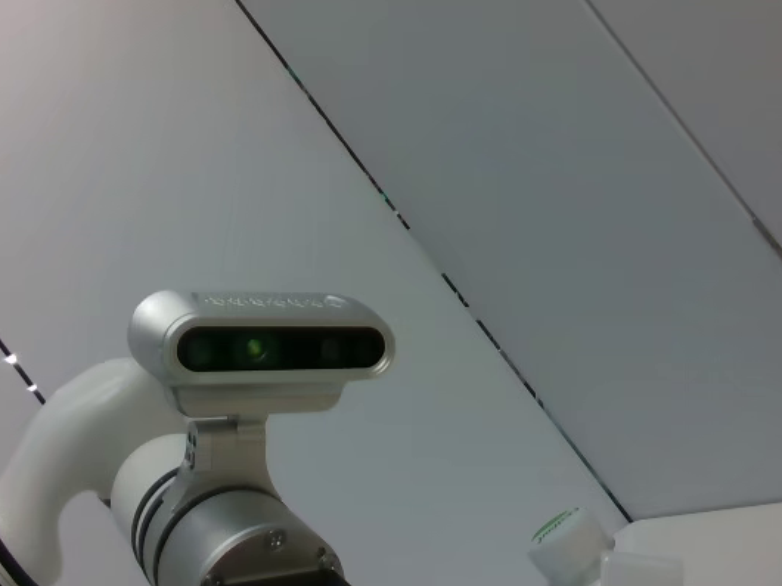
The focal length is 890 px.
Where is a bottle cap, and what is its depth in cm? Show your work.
Position in the image: (573, 542)
Endpoints: (539, 568), (597, 523)
Size in pixels = √((597 − 539)² + (568 − 523)²) = 73 px
True size ≈ 3.0 cm
Distance from the camera = focal length × true size ÷ size in pixels = 890 × 3.0 ÷ 73 = 36.6 cm
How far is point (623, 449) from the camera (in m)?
0.89
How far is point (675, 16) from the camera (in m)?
0.55
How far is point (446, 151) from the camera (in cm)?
82.7
